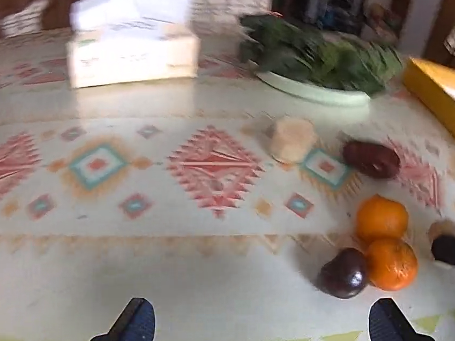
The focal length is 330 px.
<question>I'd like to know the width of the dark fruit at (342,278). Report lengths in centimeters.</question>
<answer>Approx. 2.9 cm.</answer>
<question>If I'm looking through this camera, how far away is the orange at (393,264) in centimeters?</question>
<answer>Approx. 17.6 cm.</answer>
